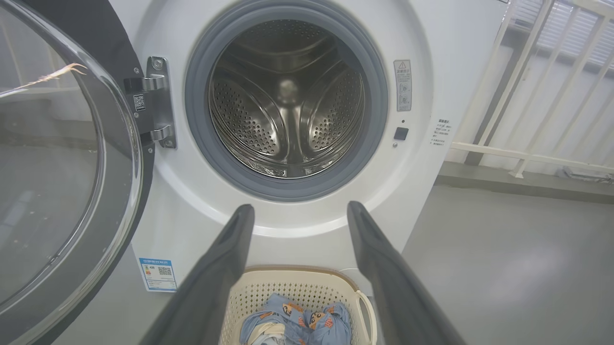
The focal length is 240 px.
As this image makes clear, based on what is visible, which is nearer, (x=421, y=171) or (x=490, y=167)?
(x=421, y=171)

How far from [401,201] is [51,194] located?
0.518 m

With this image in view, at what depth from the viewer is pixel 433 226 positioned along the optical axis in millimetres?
1018

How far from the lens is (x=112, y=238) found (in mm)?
235

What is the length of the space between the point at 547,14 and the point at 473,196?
1025 mm

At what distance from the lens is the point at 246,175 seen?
17.86 inches

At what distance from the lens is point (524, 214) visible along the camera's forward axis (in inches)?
48.65

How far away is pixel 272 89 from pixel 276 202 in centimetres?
39.0

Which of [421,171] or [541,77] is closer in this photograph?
[421,171]

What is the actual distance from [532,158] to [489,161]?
237 mm

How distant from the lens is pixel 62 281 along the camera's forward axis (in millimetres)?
216

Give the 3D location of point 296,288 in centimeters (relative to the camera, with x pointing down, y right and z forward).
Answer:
(24.3, -2.6, 55.4)

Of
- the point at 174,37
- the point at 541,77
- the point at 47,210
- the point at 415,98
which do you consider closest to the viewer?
the point at 47,210

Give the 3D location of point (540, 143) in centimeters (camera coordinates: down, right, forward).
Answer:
(-27.1, 150.1, 145.4)

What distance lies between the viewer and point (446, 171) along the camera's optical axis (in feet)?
4.653

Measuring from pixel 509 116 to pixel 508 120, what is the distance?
2.2 cm

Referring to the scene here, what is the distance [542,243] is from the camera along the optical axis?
1.018 meters

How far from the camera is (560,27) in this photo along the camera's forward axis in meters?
1.140

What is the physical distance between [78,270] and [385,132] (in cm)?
45.8

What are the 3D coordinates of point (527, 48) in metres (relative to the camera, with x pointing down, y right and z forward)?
(-0.748, 1.195, 1.207)

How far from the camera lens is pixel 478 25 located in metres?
0.334

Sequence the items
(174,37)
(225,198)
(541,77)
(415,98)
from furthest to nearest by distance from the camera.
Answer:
(541,77) > (225,198) > (415,98) > (174,37)

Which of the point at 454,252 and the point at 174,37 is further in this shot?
the point at 454,252
